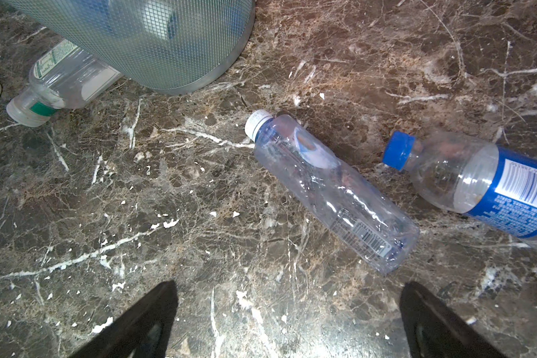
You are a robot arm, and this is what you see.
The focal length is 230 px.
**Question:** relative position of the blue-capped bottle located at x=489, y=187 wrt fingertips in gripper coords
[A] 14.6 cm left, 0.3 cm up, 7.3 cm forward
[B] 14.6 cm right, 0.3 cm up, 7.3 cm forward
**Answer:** [B]

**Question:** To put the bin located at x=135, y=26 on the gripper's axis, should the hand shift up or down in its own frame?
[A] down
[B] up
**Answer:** [B]

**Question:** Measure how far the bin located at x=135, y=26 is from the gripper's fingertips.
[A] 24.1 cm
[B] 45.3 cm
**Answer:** [A]

